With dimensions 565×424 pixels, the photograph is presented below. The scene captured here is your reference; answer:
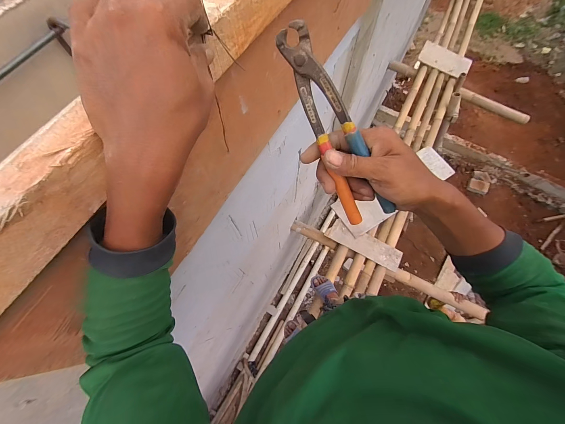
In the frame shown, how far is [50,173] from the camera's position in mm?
177

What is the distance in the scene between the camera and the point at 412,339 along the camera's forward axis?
265 millimetres

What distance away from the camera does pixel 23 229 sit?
0.177m

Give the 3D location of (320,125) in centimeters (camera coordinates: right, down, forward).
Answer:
(4.1, -9.2, 26.4)

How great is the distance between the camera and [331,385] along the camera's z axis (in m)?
0.243

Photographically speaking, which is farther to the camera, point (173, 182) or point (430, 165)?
point (430, 165)

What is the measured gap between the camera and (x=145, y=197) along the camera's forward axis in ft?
0.614

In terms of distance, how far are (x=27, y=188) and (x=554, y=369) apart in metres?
0.407

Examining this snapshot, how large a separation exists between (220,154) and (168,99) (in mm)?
251

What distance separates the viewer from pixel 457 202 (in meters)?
0.271

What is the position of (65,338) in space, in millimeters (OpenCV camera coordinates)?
(-265, 155, 301)

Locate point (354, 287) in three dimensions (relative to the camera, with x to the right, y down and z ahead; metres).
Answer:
(0.455, 0.476, 1.556)

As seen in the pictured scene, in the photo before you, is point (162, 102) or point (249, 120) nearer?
point (162, 102)

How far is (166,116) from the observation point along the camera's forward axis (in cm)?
17.1

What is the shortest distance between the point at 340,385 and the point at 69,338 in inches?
12.84

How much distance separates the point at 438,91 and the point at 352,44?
62.85 inches

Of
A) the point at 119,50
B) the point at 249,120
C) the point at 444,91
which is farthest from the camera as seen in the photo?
the point at 444,91

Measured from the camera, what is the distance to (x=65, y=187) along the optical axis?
0.190 meters

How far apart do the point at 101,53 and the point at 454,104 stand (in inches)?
96.85

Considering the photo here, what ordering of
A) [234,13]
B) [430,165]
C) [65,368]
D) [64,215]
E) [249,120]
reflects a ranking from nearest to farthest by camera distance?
[64,215], [234,13], [65,368], [249,120], [430,165]

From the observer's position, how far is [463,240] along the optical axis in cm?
31.3

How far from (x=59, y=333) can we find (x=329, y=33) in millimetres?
747

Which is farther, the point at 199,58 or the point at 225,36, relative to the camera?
the point at 225,36
